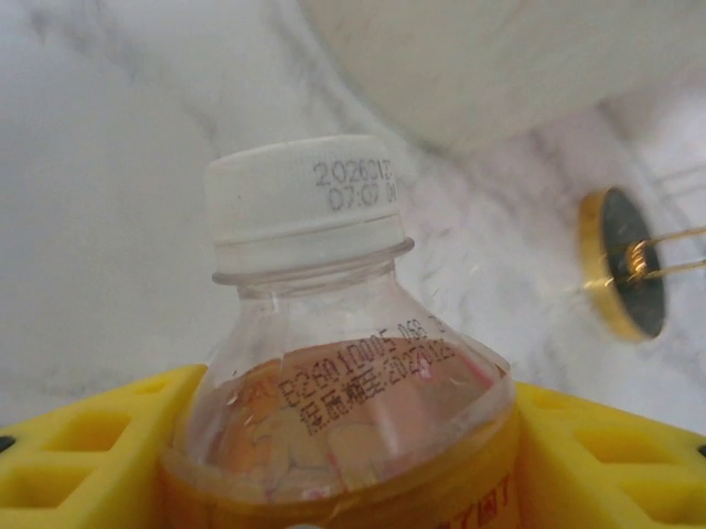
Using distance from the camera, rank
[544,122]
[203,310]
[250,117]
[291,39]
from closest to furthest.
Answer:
[203,310], [250,117], [291,39], [544,122]

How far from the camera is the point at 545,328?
32.9 centimetres

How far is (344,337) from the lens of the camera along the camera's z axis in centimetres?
7.3

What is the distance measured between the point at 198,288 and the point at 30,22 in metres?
0.114

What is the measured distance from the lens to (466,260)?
0.286 m

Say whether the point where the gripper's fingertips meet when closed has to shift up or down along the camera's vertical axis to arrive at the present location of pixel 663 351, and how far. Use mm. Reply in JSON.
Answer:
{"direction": "down", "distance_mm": 68}

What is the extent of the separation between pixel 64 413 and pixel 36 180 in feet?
0.366

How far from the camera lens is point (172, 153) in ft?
0.587

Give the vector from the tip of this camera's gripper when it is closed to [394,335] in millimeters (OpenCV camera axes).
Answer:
(6, -17, -20)

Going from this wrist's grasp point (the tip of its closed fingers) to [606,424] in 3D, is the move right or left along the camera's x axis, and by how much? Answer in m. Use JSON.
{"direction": "right", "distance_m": 0.041}

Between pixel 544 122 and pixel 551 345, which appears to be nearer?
pixel 544 122

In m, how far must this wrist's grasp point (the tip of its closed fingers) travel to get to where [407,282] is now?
0.157

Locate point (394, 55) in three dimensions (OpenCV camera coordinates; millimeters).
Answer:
(22, -109, 225)

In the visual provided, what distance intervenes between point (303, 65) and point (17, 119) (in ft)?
0.449

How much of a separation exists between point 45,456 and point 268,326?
3.6 cm

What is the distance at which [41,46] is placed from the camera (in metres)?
0.157

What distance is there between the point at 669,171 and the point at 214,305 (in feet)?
2.088

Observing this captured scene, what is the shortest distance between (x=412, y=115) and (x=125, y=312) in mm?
187

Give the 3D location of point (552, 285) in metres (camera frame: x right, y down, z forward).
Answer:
(0.163, 0.019, 0.349)

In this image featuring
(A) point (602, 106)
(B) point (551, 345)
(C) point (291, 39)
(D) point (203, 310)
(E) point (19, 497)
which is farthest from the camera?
(A) point (602, 106)

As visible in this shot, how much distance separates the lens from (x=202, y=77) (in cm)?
19.4

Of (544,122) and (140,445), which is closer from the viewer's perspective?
(140,445)

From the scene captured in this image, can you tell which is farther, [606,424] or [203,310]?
[203,310]

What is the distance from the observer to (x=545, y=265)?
0.350 meters

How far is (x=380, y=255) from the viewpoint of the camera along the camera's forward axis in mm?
77

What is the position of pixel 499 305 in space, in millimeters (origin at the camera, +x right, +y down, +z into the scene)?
(102, 30, 298)

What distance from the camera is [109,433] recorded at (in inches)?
2.72
